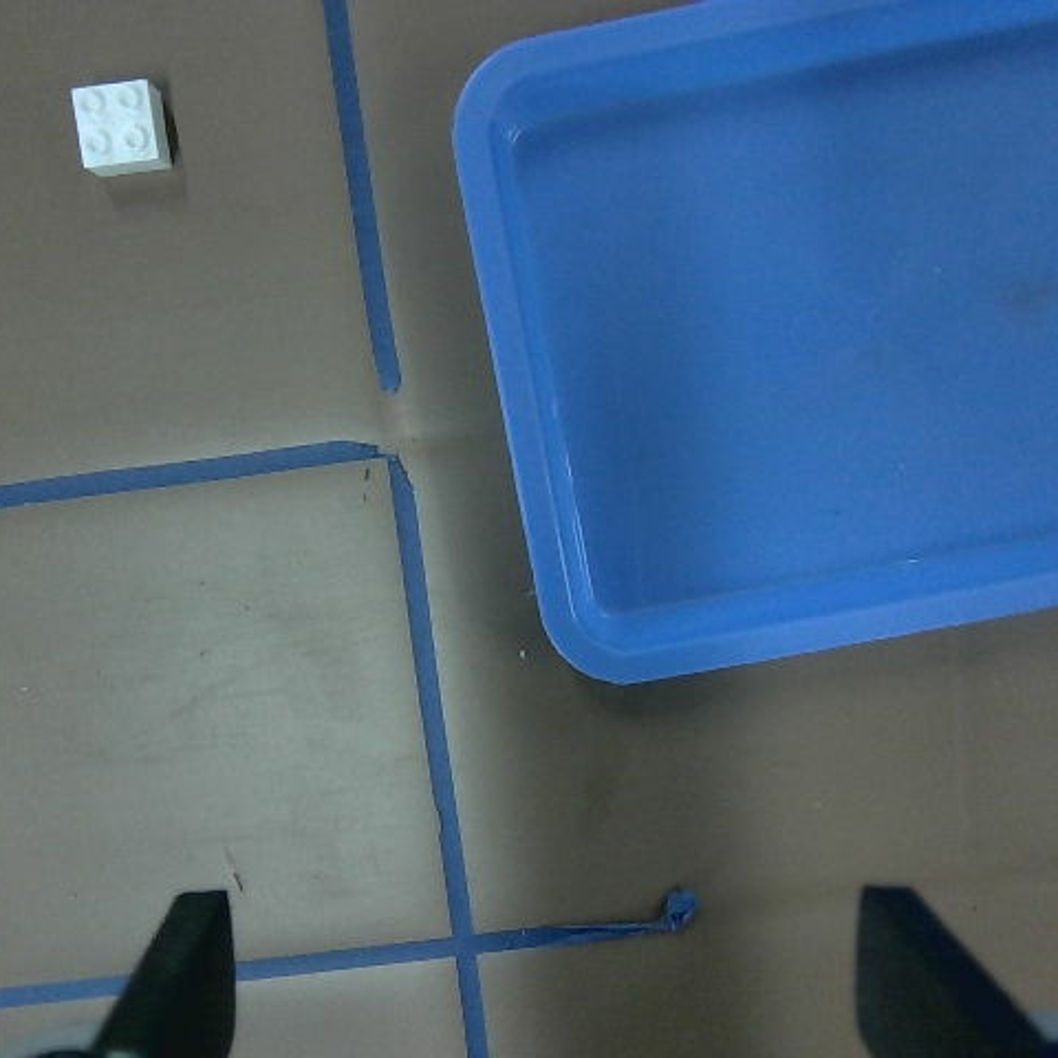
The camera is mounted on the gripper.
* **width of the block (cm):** 4
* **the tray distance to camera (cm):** 45
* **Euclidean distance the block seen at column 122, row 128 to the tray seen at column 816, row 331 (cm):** 31
